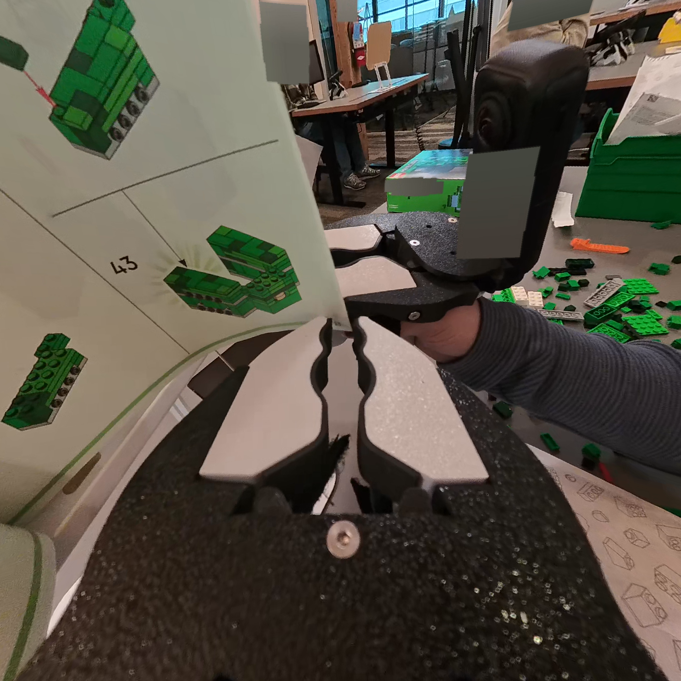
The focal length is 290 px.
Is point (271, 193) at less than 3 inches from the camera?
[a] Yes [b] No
b
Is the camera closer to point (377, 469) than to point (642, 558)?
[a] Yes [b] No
a
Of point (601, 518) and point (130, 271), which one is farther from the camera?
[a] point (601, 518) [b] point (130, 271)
a
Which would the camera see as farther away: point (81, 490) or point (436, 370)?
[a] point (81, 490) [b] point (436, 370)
a
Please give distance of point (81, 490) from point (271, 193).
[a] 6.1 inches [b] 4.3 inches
a
